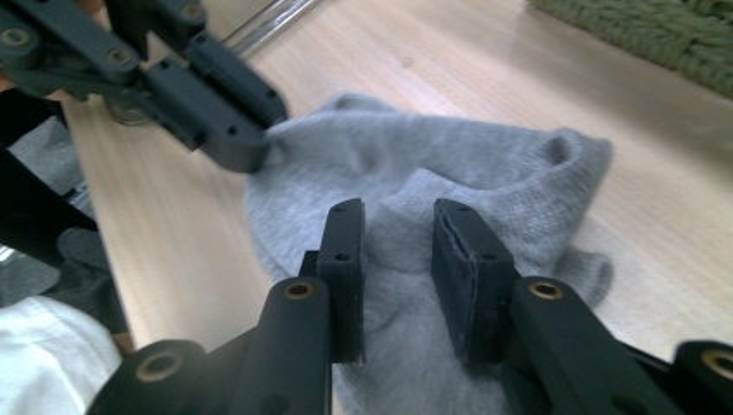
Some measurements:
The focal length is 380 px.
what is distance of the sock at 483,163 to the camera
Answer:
10.0 cm
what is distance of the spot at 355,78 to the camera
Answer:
16.2 cm
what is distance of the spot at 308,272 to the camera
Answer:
8.0 cm
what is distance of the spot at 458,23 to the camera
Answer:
15.8 cm
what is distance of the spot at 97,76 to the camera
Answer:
10.5 cm
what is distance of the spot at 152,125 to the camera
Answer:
18.9 cm
